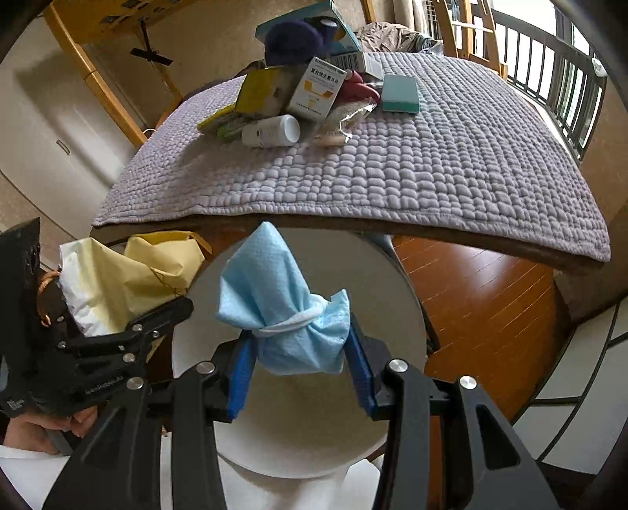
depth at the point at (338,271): 9 inches
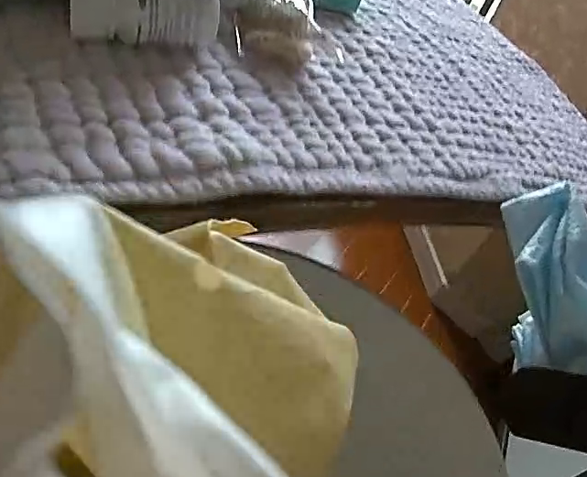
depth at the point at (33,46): 7 inches
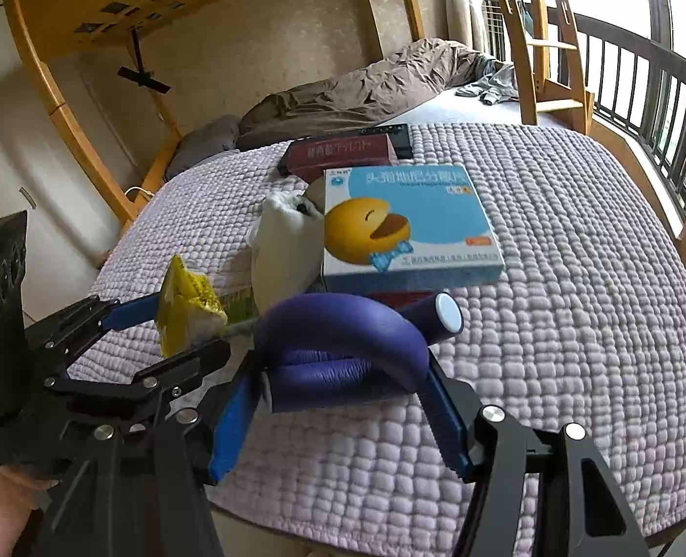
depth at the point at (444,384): 3 inches
